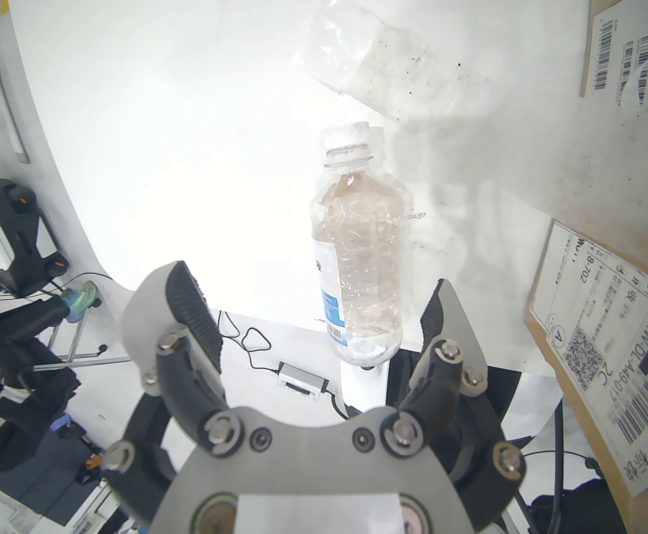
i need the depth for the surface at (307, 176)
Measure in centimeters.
It's 20.3 cm away.
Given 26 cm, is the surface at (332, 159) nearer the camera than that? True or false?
true
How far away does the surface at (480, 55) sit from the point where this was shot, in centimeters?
13.5 cm.
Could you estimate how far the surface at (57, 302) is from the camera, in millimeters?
Looks like 1377 mm.
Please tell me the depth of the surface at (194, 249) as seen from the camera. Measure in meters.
Roughly 0.281 m.
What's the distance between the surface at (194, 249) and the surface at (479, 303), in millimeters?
Roughly 303 mm.
